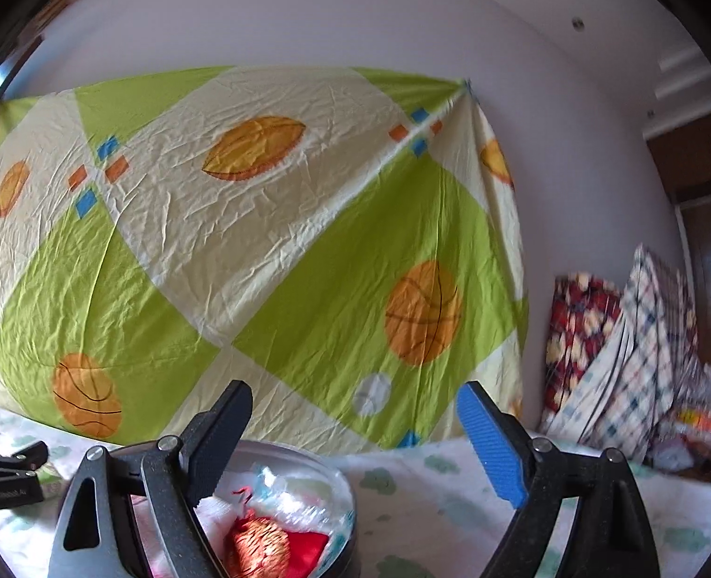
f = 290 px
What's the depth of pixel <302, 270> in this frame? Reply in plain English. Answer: Looks like 38.4 cm.
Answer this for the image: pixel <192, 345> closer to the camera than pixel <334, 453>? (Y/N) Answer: Y
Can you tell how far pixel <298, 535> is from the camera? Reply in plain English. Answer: Looks like 13.7 cm.
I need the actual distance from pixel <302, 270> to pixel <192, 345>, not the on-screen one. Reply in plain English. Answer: About 18.1 cm.
